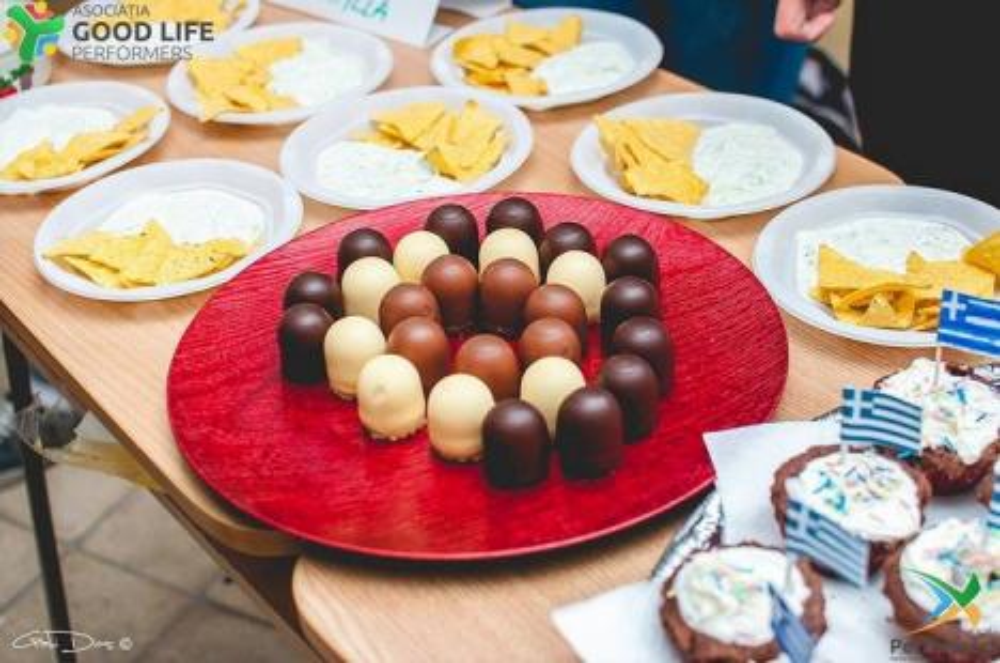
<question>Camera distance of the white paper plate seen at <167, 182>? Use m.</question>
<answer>1.452</answer>
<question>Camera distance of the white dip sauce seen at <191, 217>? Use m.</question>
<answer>1.401</answer>
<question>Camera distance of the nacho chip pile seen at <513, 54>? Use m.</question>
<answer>1.599</answer>
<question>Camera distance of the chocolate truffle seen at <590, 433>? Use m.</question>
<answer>1.067</answer>
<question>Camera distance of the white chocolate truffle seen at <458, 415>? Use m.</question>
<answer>1.090</answer>
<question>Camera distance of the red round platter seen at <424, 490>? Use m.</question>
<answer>1.082</answer>
